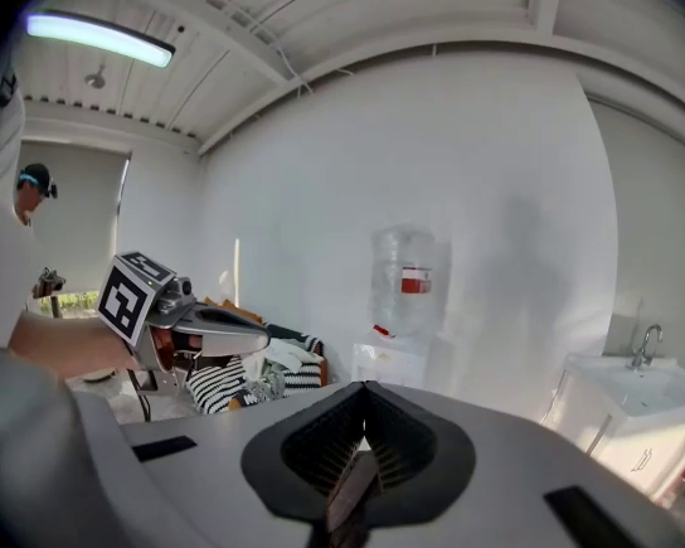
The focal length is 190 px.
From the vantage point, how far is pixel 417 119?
3.004 ft

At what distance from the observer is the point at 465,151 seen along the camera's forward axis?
0.788 m

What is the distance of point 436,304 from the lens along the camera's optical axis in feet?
2.834

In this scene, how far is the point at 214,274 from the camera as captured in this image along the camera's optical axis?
2.047 meters

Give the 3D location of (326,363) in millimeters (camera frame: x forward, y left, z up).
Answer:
(1198, 114, -598)

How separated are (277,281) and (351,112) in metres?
1.365

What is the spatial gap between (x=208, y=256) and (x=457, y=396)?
2.795 meters

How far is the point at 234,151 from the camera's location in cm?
194.4

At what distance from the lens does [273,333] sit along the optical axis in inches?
55.25

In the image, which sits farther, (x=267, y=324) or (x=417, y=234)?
(x=267, y=324)

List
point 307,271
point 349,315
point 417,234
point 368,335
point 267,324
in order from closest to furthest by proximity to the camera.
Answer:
point 417,234, point 368,335, point 349,315, point 307,271, point 267,324

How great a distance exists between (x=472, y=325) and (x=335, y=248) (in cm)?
88.5

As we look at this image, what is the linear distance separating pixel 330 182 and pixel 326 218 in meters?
0.254

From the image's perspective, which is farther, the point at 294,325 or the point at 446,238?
the point at 294,325

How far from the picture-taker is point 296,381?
0.931 meters

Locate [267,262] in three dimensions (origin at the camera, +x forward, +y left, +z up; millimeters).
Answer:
(1528, 615, 96)

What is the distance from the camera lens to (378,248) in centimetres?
76.2
